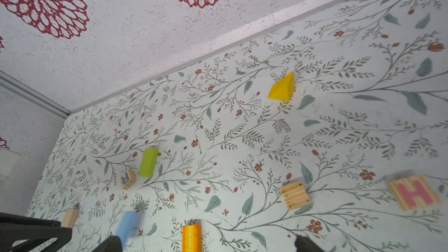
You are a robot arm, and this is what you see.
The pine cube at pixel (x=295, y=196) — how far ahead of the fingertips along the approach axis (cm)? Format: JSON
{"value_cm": 13}
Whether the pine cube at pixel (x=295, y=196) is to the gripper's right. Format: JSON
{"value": true}
